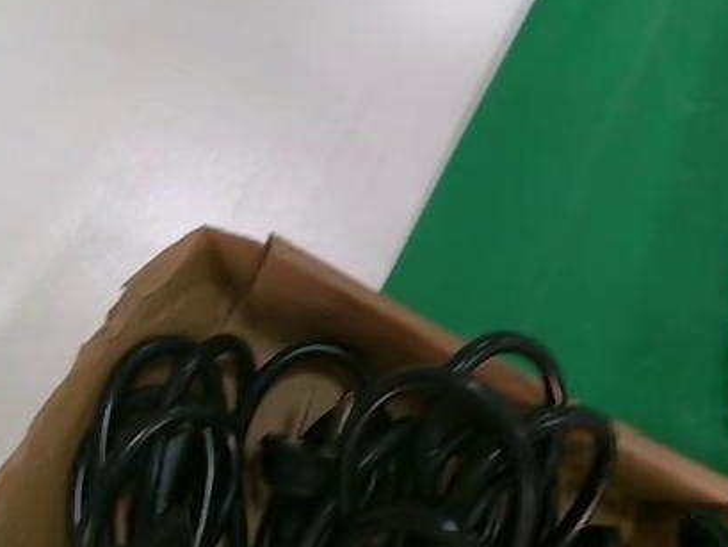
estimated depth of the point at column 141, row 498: 21 centimetres
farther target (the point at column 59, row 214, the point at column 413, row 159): the point at column 413, row 159
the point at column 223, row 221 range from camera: 27 centimetres
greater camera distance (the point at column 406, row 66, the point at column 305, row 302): the point at column 406, row 66
